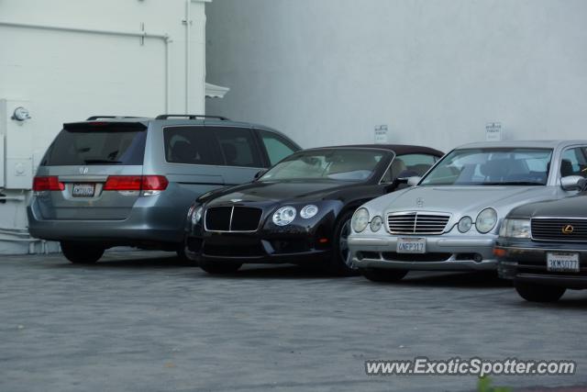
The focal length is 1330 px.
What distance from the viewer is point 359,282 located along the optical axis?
13797 mm

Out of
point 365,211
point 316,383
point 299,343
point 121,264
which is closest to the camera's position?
point 316,383

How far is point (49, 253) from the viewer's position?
64.1 feet

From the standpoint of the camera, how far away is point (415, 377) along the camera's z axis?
7504mm

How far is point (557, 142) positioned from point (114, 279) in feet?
16.3

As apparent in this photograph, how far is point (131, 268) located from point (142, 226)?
3.41 feet

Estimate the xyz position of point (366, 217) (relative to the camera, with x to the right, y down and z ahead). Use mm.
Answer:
(736, 213, 13391)

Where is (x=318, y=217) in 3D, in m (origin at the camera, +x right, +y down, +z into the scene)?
(0.27, 0.22, 14.01)

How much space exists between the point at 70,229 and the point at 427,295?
17.1 ft

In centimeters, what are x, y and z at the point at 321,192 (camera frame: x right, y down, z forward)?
(30, -4, 1437)

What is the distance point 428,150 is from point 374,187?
1.64 meters

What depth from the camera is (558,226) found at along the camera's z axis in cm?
1092

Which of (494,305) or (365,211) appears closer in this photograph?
(494,305)

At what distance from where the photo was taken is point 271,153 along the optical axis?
1753 cm

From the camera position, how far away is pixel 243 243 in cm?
1416

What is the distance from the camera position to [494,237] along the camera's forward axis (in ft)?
40.9

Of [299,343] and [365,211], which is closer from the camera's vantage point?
[299,343]

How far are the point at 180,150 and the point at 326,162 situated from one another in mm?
1899

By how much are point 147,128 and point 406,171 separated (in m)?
3.38

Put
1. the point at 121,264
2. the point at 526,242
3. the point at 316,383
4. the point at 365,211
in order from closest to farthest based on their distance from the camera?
the point at 316,383, the point at 526,242, the point at 365,211, the point at 121,264

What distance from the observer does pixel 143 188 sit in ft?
51.2

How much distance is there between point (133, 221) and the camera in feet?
50.8

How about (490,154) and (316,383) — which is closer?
(316,383)
